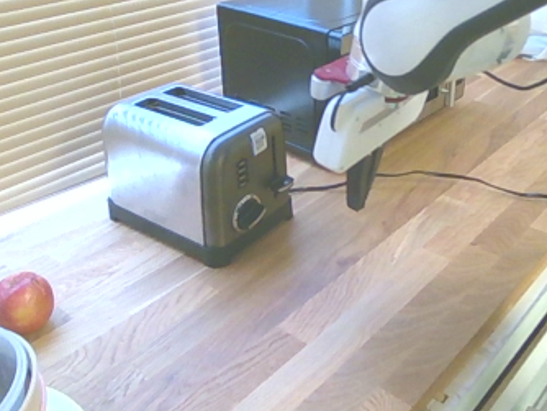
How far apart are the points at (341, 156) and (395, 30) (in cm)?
17.7
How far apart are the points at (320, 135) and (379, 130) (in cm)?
8.3
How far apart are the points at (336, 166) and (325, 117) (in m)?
0.052
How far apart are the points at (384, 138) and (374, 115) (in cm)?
5.3
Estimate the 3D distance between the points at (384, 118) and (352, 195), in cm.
11.7
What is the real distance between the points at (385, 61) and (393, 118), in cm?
20.9
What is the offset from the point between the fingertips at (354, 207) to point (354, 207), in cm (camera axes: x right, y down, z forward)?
0.0, -0.1, -1.0
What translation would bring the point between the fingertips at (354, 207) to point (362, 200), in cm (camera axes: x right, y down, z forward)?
0.9, -0.9, -1.6
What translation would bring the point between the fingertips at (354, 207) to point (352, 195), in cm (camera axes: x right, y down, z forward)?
-0.3, -1.5, -1.9
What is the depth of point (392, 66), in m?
0.554
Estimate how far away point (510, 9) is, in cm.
49.0
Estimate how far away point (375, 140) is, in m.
0.739
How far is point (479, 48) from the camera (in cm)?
56.9
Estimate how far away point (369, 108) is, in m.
0.687
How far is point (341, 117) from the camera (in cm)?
66.8
